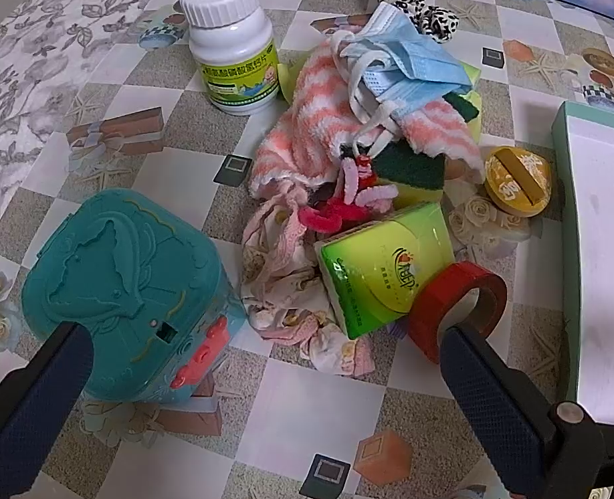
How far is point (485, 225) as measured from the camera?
0.805 feet

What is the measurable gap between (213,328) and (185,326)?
0.032 metres

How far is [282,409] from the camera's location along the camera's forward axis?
0.693 ft

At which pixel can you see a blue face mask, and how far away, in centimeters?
[400, 56], 19.0 centimeters

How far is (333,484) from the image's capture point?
192 mm

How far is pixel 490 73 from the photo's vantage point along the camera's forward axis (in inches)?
11.76

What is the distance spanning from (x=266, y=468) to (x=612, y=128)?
33.7 centimetres

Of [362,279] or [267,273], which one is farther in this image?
[267,273]

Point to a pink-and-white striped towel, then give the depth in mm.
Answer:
(320, 110), 224 mm

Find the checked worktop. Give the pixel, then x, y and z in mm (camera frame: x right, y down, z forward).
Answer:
(320, 417), at (9, 91, 208)

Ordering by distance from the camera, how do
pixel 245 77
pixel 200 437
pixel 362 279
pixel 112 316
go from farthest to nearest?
pixel 245 77 > pixel 200 437 > pixel 362 279 > pixel 112 316

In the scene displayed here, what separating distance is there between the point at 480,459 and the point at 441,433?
1.14 inches

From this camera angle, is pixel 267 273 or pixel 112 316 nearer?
pixel 112 316

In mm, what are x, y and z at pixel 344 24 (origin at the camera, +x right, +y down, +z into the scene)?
(39, -206, 337)

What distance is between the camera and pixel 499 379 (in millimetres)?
84

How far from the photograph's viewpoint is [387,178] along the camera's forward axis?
0.699 ft

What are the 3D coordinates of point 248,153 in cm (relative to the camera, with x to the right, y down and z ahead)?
(-4.1, -6.8, 28.1)

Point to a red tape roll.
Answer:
(460,304)

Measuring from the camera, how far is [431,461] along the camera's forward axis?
19.3 cm

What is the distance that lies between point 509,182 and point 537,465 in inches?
8.31

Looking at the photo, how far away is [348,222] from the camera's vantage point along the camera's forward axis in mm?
207

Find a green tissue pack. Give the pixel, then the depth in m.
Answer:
(380,263), 0.187 m
